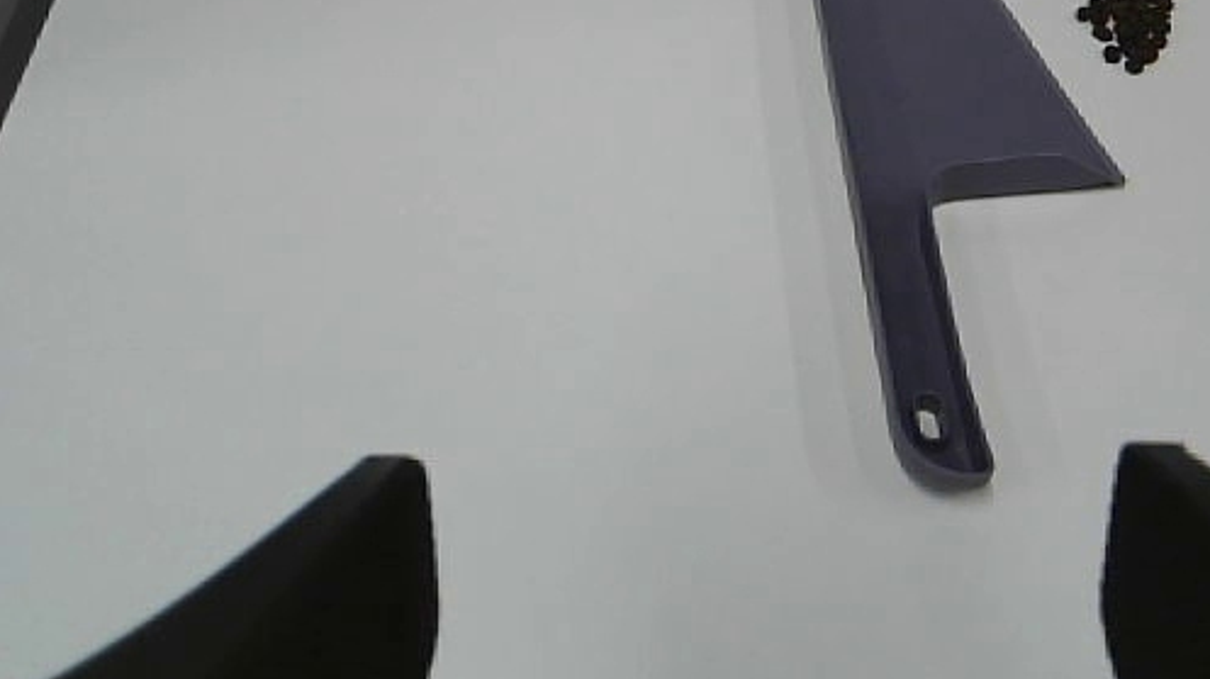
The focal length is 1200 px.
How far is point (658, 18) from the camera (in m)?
0.579
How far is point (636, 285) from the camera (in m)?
0.468
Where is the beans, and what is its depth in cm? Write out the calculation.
Location: (1130, 23)
Opposite edges: (1091, 30), (1169, 30)
Apparent size = 1169 - 1091 = 78 px
True size ≈ 3.6 cm
Distance = focal length × true size / apparent size = 1200 × 3.6 / 78 = 55.4 cm
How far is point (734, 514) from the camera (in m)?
0.402
